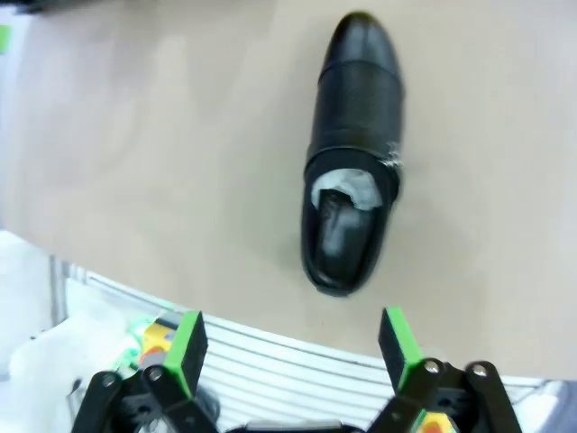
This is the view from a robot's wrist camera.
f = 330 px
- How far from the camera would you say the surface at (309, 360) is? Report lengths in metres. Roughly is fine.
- I'd estimate 0.52 metres.
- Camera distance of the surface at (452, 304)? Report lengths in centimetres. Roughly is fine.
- The camera is 33 centimetres from the surface at (452, 304).
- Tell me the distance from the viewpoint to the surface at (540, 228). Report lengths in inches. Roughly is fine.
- Somewhere near 12 inches.
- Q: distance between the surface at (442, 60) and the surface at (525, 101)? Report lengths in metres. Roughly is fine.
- Around 0.11 metres, point to point.
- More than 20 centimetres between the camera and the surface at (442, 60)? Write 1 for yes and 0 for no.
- 1
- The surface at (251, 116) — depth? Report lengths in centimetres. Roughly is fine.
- Somewhere near 33 centimetres.
